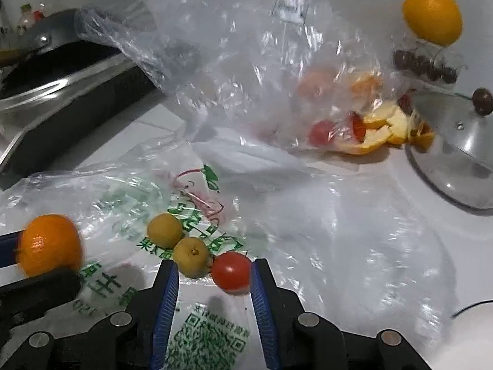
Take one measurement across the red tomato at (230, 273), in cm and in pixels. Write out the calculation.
Actual size: about 2.8 cm
Edges: (229, 294), (232, 251)
Size in pixels = sqrt((232 - 229)^2 + (294 - 251)^2) = 43 px
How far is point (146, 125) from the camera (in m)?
0.359
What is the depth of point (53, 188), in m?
0.225
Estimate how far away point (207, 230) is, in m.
0.219
